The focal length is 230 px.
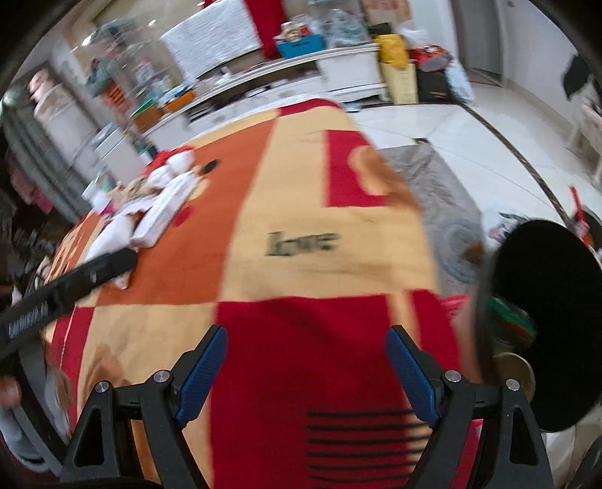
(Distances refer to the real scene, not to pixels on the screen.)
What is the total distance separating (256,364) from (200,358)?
6.3 centimetres

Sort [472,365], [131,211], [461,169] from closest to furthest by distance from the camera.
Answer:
[472,365]
[131,211]
[461,169]

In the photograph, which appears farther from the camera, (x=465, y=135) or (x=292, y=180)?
(x=465, y=135)

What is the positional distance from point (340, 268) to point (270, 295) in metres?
0.052

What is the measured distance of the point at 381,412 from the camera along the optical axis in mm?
104

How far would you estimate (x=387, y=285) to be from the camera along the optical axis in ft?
0.475

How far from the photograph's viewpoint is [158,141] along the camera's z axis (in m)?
1.492

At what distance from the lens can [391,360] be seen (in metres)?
0.102

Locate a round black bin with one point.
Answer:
(545, 319)

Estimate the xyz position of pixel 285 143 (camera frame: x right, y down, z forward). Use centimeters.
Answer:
(-2.2, -16.3, 27.6)

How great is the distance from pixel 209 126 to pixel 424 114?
1.577 m

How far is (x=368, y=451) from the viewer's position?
94 mm

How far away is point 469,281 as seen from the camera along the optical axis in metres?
0.570

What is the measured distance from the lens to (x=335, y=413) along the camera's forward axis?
0.111 meters

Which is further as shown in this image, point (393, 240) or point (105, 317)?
point (105, 317)

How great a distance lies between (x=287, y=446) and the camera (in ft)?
0.349

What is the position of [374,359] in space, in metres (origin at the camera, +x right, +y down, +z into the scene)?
(0.041, 0.053, 0.122)

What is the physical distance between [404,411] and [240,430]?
0.329ft
